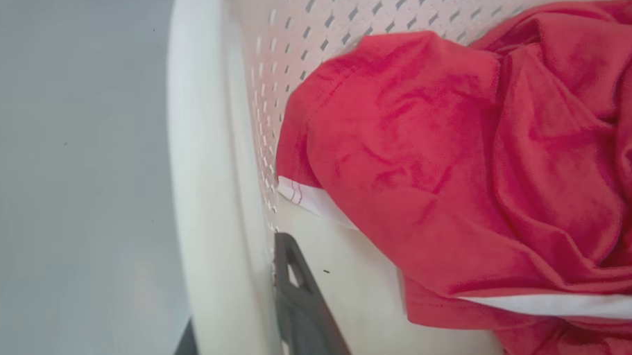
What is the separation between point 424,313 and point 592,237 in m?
0.089

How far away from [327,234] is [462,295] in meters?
0.080

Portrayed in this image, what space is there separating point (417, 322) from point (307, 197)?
97 millimetres

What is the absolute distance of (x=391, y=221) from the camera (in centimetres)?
19.3

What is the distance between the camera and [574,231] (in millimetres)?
180

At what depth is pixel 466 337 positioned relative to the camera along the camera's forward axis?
214 millimetres

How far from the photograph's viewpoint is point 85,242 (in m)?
0.224

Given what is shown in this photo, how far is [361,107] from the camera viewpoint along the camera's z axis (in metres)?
0.204

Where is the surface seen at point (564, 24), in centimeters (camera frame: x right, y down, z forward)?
(13.6, -8.4, 20.7)

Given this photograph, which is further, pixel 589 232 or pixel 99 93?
pixel 99 93

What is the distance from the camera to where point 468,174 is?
204 mm

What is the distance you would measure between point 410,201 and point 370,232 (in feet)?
0.091

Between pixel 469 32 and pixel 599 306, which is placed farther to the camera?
pixel 469 32

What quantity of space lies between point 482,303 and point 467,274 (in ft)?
0.054

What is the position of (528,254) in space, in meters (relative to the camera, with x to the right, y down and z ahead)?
(0.101, 0.037, 0.176)

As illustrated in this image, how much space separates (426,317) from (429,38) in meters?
0.161

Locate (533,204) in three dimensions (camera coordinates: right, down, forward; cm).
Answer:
(11.1, 1.5, 19.1)

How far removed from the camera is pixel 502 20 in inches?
8.67

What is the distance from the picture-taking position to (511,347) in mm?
198

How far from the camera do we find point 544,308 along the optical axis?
6.81 inches
